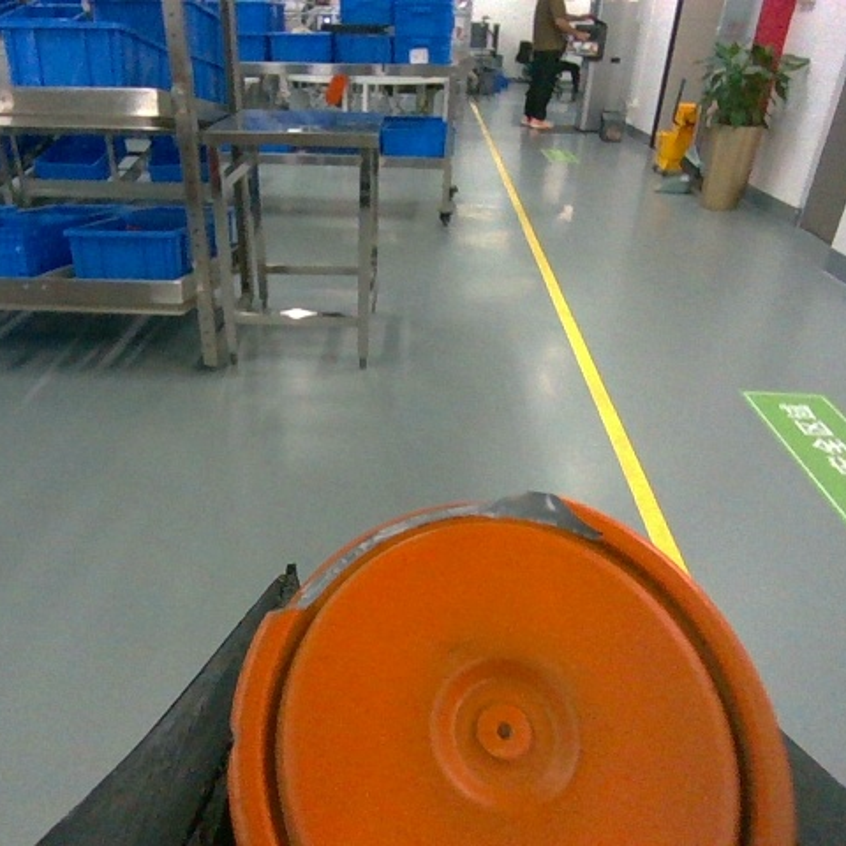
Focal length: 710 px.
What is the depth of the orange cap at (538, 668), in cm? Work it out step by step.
Real size ~ 5.1 cm
Endpoints: (240, 668), (755, 668)
Size in the image = 755 - 240 = 515 px
Distance = focal length * real size / size in the image = 710 * 5.1 / 515 = 7.0 cm
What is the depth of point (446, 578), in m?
0.067
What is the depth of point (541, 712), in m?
0.065
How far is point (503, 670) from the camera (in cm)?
6.4
